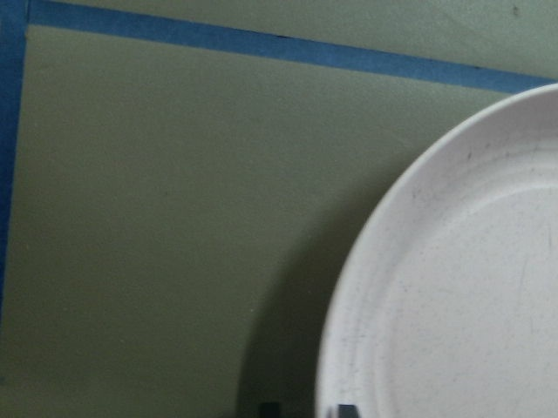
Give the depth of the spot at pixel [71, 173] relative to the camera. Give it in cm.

15.3 centimeters

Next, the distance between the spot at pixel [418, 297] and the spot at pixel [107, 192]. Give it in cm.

13.1 centimeters

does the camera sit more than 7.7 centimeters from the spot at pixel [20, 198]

yep

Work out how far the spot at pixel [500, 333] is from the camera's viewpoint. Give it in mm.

176 millimeters

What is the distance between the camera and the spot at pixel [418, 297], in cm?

16.9 centimeters

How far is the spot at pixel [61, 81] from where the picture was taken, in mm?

152 millimeters

